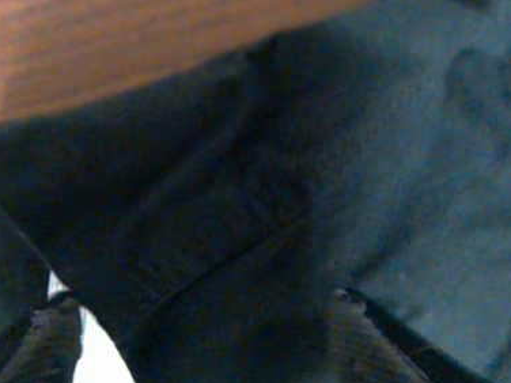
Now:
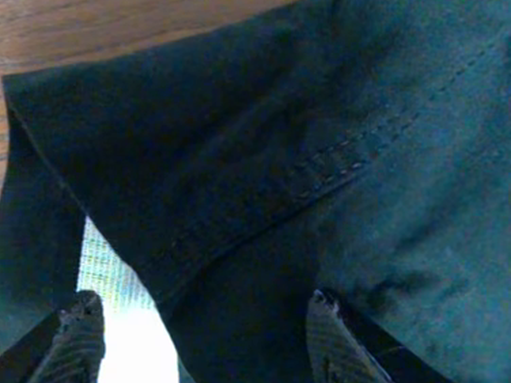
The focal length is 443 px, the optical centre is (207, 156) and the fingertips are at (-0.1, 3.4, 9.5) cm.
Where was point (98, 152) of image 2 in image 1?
[53, 202]
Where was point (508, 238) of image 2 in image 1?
[461, 262]
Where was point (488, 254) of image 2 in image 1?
[442, 278]
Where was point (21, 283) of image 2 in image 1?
out of view
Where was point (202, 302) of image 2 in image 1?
[160, 339]
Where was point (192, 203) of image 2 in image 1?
[145, 244]
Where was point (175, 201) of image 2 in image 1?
[130, 244]
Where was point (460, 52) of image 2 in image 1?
[396, 89]
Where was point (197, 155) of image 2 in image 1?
[148, 199]
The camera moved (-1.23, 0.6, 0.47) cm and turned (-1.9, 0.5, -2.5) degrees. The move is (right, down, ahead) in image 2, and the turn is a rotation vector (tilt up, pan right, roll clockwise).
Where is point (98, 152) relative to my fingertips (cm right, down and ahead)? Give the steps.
Same point in image 1: (53, 202)
Lens distortion: small
Without the rotation = (53, 202) rotated by (1.9, -0.5, 2.5) degrees = (48, 180)
Disparity in x = 48 - 98 = -50 px
Pixels from centre = 48 - 207 = -159 px
Depth = (focal length * move right - pixels from centre * move ahead) / disparity = (443 * (-1.23) - (-159) * 0.47) / (-50) = (-544.89 - (-74.73)) / (-50) = -470.16 / (-50) = 9.4 cm
Right of the camera = (x - centre x) * depth / focal length = (98 - 207) * 9.4 / 443 = -2.3 cm
Down from the camera = (y - centre y) * depth / focal length = (152 - 156) * 9.4 / 443 = -0.1 cm
From the fingertips = (right, down, depth) - fingertips = (-2.3, -0.1, 9.4) - (-0.1, 3.4, 9.5) = (-2.2, -3.5, -0.1) cm
Would closing now pinch that exact spot? no
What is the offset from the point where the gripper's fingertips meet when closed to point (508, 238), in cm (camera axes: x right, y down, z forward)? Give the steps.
Same point in image 1: (461, 262)
Lens distortion: small
Without the rotation = (461, 262) rotated by (1.9, -0.5, 2.5) degrees = (449, 257)
Disparity in x = 449 - 508 = -59 px
Pixels from centre = 449 - 207 = 242 px
Depth = (focal length * move right - pixels from centre * move ahead) / disparity = (443 * (-1.23) - 242 * 0.47) / (-59) = (-544.89 - 113.74) / (-59) = -658.63 / (-59) = 11.2 cm
Right of the camera = (x - centre x) * depth / focal length = (508 - 207) * 11.2 / 443 = 7.6 cm
Down from the camera = (y - centre y) * depth / focal length = (238 - 156) * 11.2 / 443 = 2.1 cm
From the fingertips = (right, down, depth) - fingertips = (7.6, 2.1, 11.2) - (-0.1, 3.4, 9.5) = (7.7, -1.3, 1.7) cm
Would closing now pinch that exact spot? no
